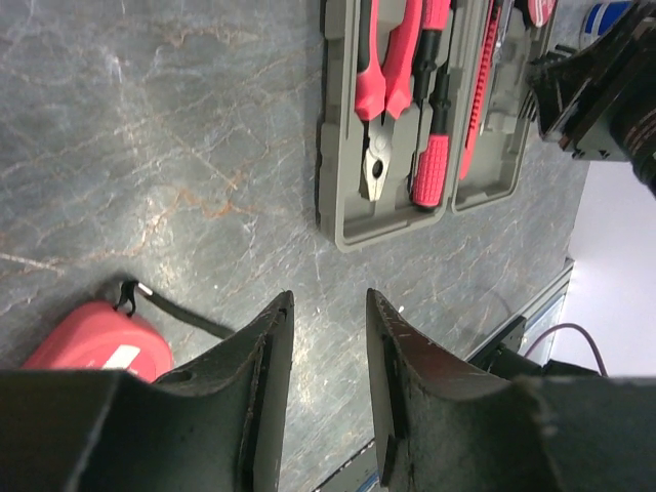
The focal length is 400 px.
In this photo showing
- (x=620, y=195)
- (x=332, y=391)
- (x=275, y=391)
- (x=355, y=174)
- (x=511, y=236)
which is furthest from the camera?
(x=620, y=195)

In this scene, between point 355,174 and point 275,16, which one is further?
point 355,174

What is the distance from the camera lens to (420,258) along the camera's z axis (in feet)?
1.22

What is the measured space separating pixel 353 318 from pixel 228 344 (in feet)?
0.80

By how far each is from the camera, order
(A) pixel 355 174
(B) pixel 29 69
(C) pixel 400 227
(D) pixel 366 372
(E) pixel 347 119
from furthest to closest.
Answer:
1. (D) pixel 366 372
2. (C) pixel 400 227
3. (A) pixel 355 174
4. (E) pixel 347 119
5. (B) pixel 29 69

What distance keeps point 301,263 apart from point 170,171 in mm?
108

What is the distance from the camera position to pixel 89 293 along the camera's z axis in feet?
0.60

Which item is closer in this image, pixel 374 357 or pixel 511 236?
pixel 374 357

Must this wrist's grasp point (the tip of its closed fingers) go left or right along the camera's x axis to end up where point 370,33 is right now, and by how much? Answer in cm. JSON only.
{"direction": "right", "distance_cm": 2.1}

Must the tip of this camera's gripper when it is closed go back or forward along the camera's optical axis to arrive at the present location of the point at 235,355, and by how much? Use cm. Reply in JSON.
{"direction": "back", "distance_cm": 6.3}

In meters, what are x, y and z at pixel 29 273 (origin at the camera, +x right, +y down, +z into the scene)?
(-0.126, 0.011, 0.164)

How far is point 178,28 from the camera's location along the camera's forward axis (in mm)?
172

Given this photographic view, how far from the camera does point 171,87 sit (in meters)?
0.18

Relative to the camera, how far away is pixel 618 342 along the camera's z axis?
0.73 metres

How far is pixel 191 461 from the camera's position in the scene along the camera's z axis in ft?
0.16

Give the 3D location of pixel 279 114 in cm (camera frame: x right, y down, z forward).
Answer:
(-3.0, -7.3, 22.0)

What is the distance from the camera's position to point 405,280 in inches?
14.34

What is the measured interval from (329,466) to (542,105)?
0.37 metres

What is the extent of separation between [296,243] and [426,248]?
0.515 feet

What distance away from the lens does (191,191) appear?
0.658 ft

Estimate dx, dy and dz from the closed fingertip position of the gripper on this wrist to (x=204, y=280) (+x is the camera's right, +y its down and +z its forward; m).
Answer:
(-0.070, -0.001, 0.073)

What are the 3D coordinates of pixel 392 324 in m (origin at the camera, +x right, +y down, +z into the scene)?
(0.015, 0.020, 0.106)

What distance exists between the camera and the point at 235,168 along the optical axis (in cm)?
21.3

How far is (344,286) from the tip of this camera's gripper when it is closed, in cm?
15.9

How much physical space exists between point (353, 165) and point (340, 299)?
114 mm

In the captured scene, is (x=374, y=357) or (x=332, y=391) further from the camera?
(x=332, y=391)

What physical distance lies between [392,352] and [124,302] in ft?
0.48
